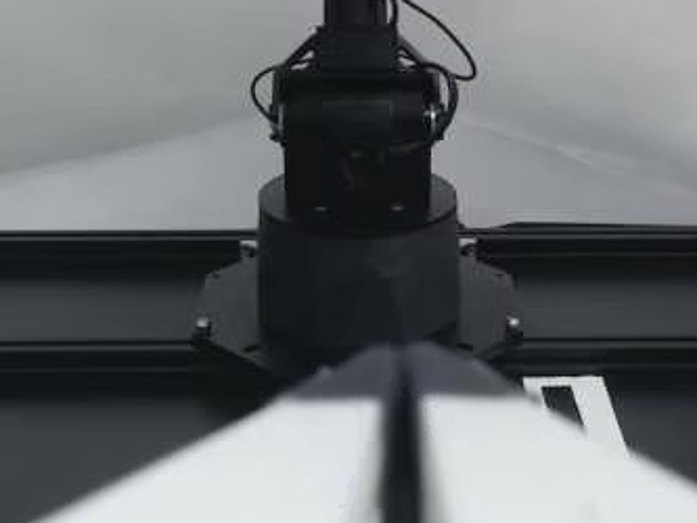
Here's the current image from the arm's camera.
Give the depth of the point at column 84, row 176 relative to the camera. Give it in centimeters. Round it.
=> It's 98 cm away.
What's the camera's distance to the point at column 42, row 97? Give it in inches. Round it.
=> Looks like 38 in.
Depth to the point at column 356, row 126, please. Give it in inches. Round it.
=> It's about 24 in away.
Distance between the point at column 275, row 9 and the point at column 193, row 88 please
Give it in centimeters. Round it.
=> 8 cm or so.
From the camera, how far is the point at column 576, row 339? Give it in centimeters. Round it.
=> That's 76 cm.
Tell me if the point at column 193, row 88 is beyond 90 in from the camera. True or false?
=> false
